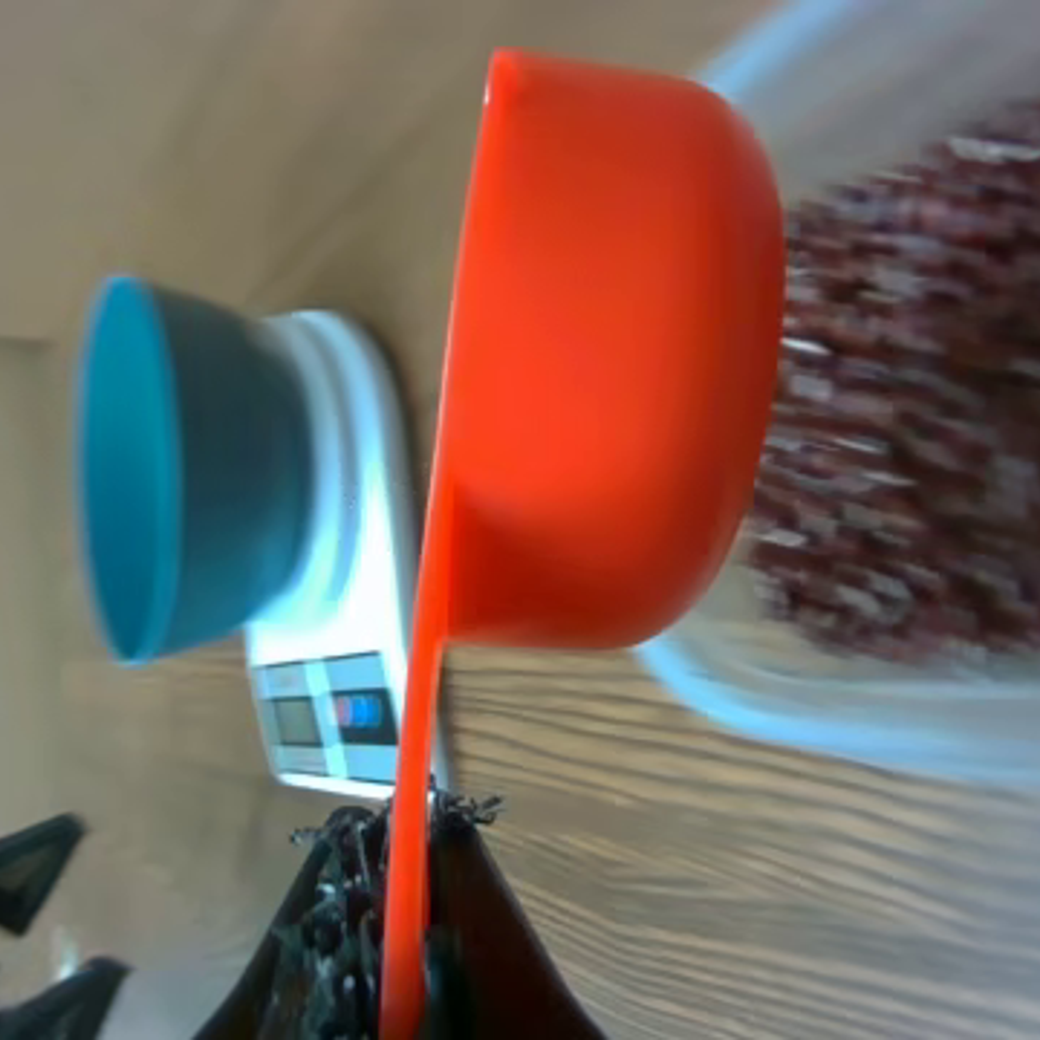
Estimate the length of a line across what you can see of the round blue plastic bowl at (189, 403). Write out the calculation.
True size ≈ 13.7 cm
Edge pixels: (192, 299), (192, 645)
Apparent size = 645 − 299 = 346 px
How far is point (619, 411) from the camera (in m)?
0.09
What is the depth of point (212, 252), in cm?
60.4
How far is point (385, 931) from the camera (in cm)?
6.6
